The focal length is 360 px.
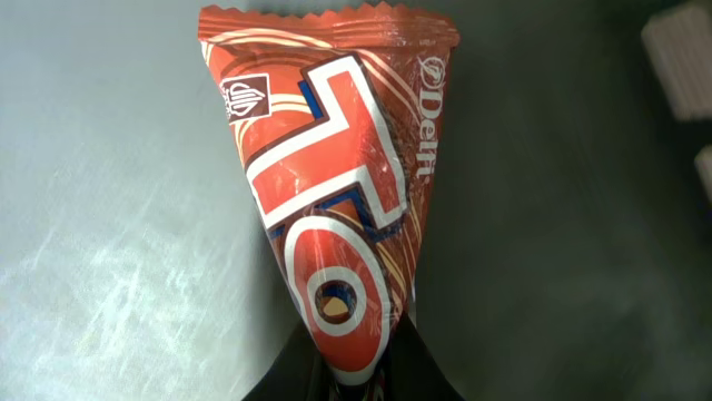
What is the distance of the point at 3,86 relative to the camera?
0.09 metres

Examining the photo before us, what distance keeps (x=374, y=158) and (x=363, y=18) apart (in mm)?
34

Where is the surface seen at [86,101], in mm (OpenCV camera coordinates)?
(-67, -24, 88)

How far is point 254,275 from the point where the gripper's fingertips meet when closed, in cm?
3.1

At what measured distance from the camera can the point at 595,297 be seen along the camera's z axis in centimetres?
11.1

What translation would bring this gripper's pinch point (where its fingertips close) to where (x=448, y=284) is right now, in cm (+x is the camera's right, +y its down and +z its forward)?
(2.7, -1.0, 1.0)

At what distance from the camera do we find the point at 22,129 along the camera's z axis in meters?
0.09

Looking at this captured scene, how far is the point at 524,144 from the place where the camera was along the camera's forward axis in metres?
0.10

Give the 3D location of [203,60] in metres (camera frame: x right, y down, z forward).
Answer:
(-0.039, -0.035, 0.090)

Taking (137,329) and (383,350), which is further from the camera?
(137,329)

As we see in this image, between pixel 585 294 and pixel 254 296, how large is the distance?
0.325 ft

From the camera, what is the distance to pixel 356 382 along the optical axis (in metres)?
0.07

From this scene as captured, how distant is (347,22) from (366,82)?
17 millimetres

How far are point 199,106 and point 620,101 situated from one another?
0.12 metres

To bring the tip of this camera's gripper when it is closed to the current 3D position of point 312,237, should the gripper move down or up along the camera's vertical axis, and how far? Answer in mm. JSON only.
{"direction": "up", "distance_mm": 26}

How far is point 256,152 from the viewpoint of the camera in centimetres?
7.9

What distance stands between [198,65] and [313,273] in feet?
0.20

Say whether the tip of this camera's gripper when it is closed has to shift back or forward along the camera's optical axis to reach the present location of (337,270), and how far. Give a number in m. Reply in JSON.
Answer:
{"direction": "back", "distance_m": 0.024}

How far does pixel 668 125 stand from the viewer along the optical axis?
4.30 inches

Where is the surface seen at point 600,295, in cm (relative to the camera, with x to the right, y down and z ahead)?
(7.5, 2.9, 11.1)

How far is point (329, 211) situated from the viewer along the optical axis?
73 millimetres

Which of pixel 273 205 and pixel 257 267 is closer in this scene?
pixel 273 205

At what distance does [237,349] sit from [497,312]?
0.248 ft

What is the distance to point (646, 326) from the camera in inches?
4.48

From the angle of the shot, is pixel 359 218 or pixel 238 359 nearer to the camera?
pixel 359 218
